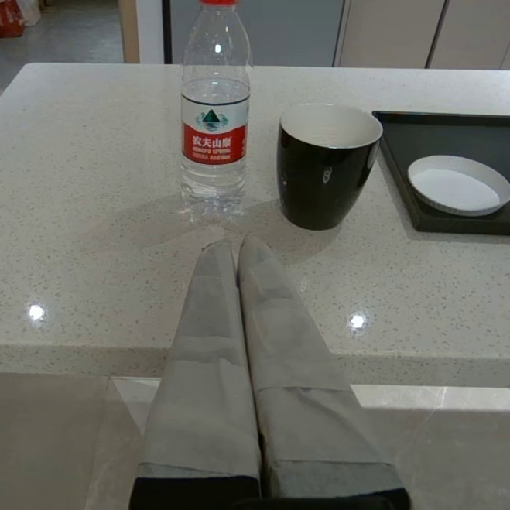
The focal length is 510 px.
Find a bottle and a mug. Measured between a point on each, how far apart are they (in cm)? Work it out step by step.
Bottle: at (217, 51), depth ≈ 40.6 cm
Mug: at (327, 132), depth ≈ 48.4 cm
Difference across the image ≈ 11.9 cm
Depth difference = 48.4 - 40.6 = 7.8 cm
Total distance = √(difference across the image² + depth difference²) = √(11.9² + 7.8²) = 14.2 cm
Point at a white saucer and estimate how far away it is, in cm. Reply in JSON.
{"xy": [461, 186], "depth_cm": 53.3}
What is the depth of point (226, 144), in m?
0.450
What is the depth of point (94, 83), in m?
0.762
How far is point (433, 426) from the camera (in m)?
1.199
